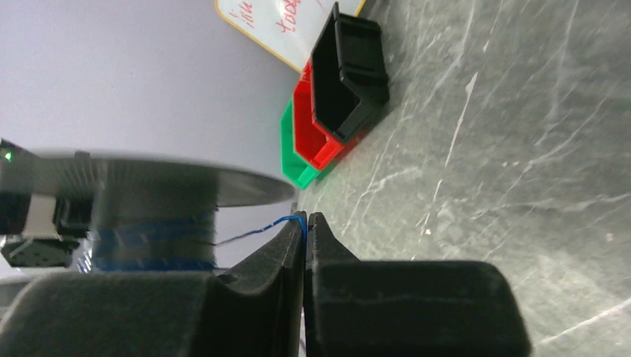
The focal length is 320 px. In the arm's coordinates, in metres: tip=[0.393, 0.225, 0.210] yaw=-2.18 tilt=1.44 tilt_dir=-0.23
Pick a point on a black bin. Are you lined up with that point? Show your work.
Black bin: pixel (349, 76)
Spot straight below the gripper: (594, 235)
Gap right in the picture ~ -0.208 m
Gap up in the picture ~ 0.238 m
Picture right, in the arm's axes = (cos(yaw), sin(yaw)) = (cos(-2.18), sin(-2.18)) = (-0.572, -0.820)
Picture up, in the arm's axes = (-sin(yaw), cos(yaw)) = (0.820, -0.572)
Move = gap right * picture right + gap up * picture up = -0.208 * (-0.572, -0.820) + 0.238 * (0.820, -0.572) = (0.314, 0.034) m
Target = tip + move = (0.393, 0.225) + (0.314, 0.034) = (0.707, 0.259) m
Distance to move = sqrt(0.314**2 + 0.034**2) = 0.316 m
Lined up (within 0.02 m)? 0.316 >= 0.02, so no
